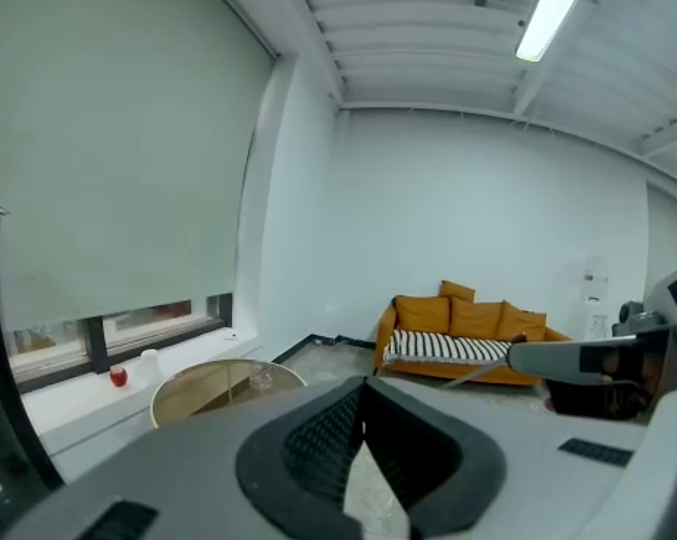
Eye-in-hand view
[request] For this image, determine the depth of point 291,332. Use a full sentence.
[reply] The estimated depth of point 291,332 from the camera is 1.99 m.
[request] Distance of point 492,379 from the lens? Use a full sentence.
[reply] From where the picture was taken, point 492,379 is about 1.44 m away.
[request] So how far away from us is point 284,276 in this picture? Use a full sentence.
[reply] Relative to the camera, point 284,276 sits at a depth of 1.78 m.
